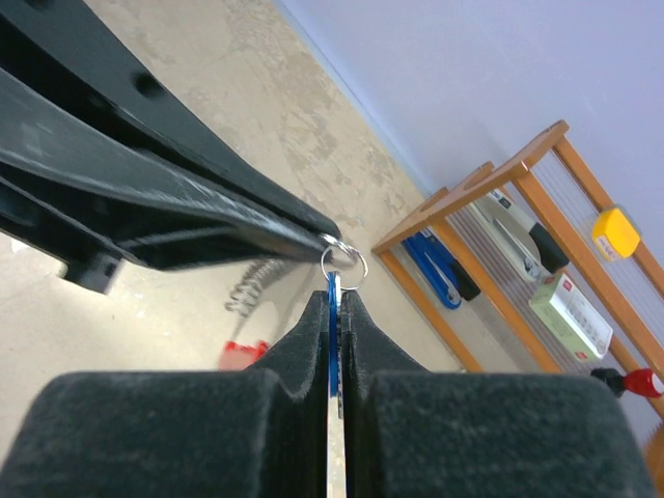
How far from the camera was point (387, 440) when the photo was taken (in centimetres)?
3.2

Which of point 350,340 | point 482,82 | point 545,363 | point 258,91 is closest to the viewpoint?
point 350,340

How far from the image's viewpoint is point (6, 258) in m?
0.44

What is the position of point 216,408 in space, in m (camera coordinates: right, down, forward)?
(-0.010, 0.012, 0.032)

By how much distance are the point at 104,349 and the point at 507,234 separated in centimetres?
51.4

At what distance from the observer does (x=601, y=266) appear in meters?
0.41

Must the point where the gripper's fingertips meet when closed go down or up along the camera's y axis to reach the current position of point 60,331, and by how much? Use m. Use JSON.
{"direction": "down", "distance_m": 0.070}

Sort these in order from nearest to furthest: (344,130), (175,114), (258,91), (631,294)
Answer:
(175,114) < (631,294) < (258,91) < (344,130)

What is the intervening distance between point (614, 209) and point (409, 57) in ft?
1.24

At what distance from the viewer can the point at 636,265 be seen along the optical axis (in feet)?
1.44

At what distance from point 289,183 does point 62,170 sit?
0.52m

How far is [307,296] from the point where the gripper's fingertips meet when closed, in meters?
0.44

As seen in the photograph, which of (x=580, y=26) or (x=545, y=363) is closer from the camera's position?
(x=580, y=26)

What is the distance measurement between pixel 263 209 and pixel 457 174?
1.993 ft

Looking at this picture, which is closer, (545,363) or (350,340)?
(350,340)

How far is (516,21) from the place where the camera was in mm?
501

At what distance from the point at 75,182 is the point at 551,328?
570mm

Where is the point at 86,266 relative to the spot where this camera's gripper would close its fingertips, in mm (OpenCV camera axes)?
(-97, -11, 7)

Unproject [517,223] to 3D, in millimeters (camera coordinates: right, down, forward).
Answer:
(226, -39, 515)

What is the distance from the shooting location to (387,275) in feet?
2.12

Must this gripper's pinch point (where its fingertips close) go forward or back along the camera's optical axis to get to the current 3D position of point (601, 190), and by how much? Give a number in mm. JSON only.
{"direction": "forward", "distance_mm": 288}

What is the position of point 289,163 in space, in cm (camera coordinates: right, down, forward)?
(-7.5, -14.0, 62.8)

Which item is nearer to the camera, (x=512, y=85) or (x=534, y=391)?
(x=534, y=391)

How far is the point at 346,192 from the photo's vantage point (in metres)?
0.66

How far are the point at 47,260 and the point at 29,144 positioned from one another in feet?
1.45

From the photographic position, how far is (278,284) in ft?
1.86

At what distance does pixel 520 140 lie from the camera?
583 millimetres
